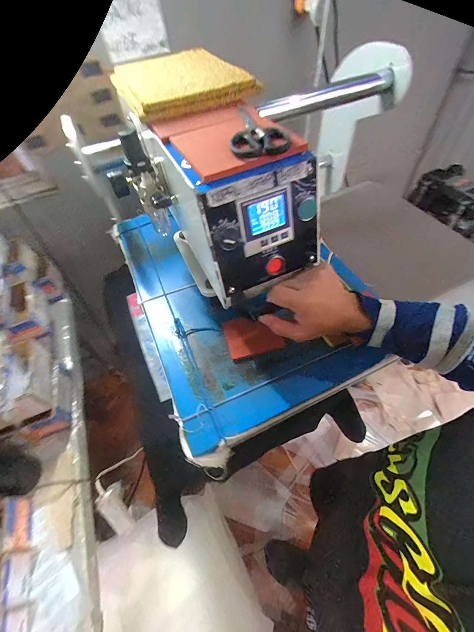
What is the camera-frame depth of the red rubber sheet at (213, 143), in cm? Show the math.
Opposite edges: (151, 125), (306, 149)
Real size parallel to the image plane ≈ 20.5 cm
Size in pixels = √((306 - 151)² + (149 - 125)²) = 157 px
Focal length ≈ 280 px
Depth = focal length × real size / size in pixels = 280 × 20.5 / 157 = 36.6 cm
